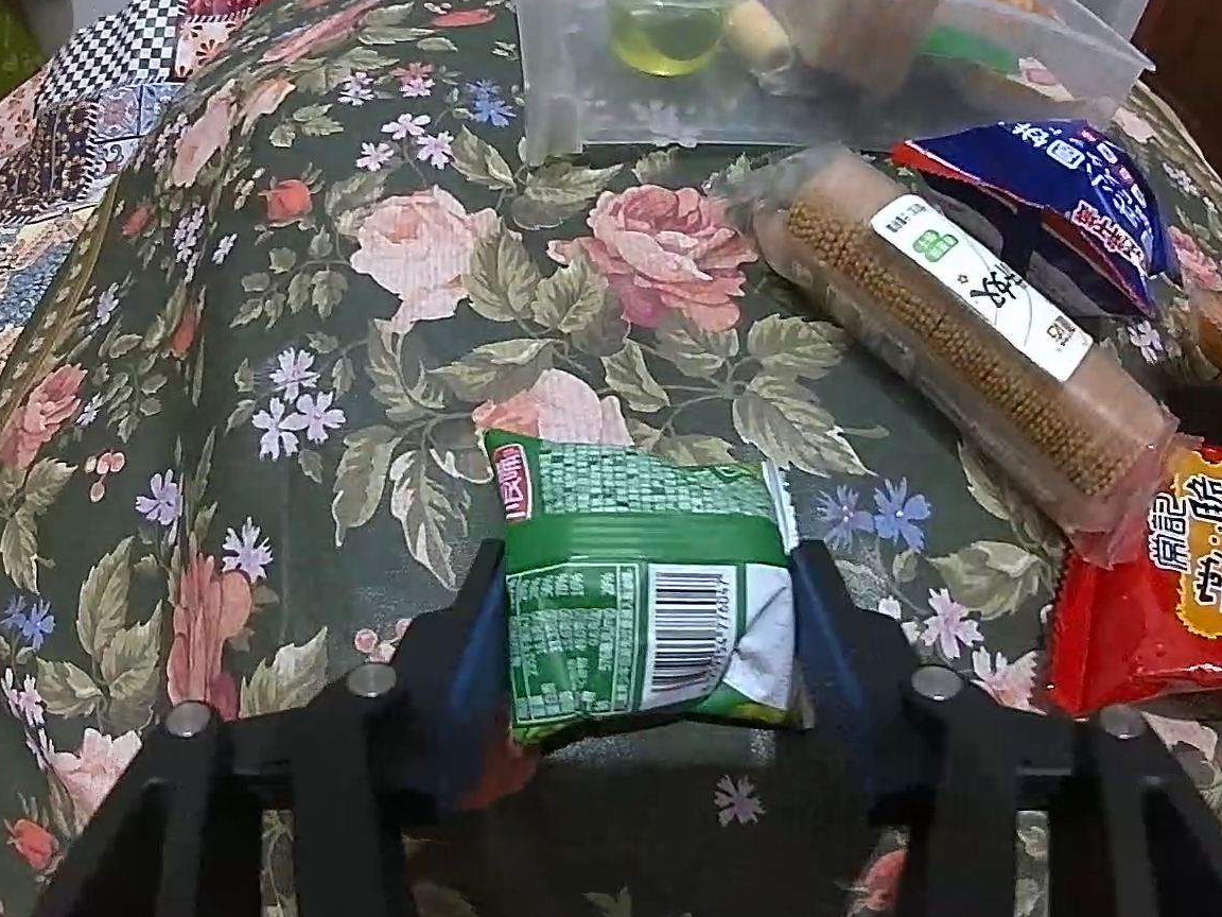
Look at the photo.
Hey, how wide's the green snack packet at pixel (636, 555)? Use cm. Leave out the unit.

4.8

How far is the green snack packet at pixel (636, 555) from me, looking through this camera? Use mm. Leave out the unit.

101

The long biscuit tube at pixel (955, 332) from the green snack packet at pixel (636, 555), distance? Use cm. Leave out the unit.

8.7

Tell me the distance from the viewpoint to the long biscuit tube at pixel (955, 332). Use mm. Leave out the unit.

135

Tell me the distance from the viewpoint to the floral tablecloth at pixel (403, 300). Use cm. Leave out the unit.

15.8

